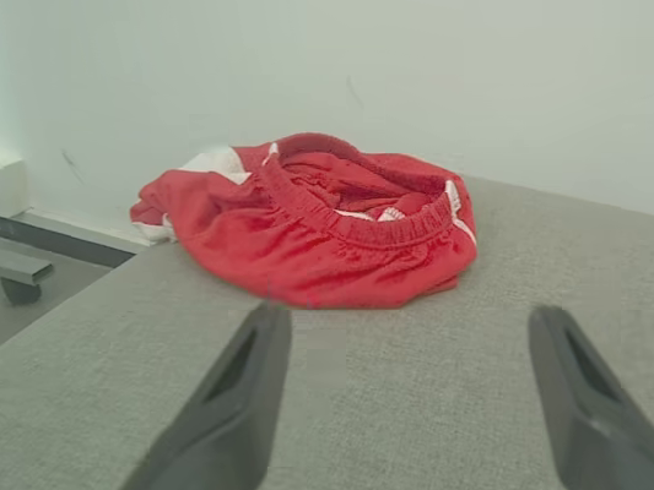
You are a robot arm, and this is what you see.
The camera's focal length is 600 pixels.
**how far away is the spot at <605, 283> from the camera in this shot
I need it in centimeters.**
35.3

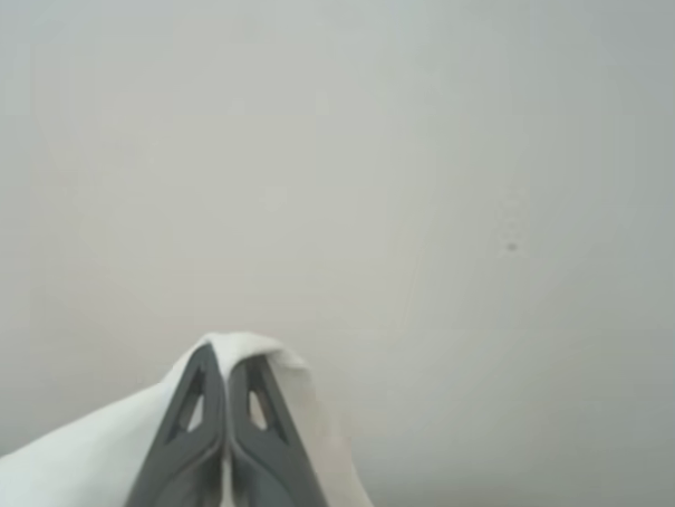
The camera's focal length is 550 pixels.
**how far away is the spot at <405, 106> from the camera in this shot
I need it in centimeters.**
50.3

